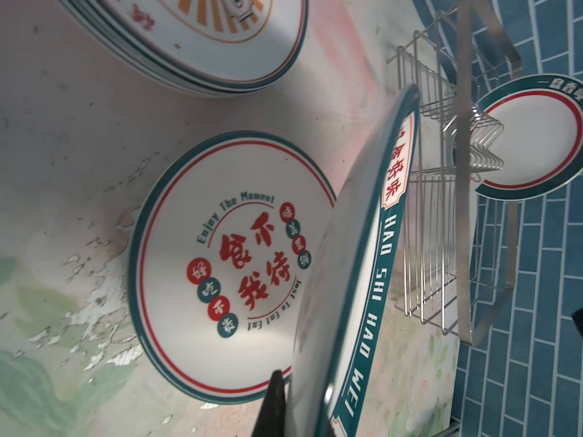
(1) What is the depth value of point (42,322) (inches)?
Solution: About 5.5 inches.
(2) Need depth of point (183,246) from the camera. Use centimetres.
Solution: About 16.8 centimetres.
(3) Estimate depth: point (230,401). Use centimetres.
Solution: About 16.8 centimetres.
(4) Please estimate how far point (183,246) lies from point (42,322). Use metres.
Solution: About 0.087 metres.
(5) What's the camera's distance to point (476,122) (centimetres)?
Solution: About 46.5 centimetres.
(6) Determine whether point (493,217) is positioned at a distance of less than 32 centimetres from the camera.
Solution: No.
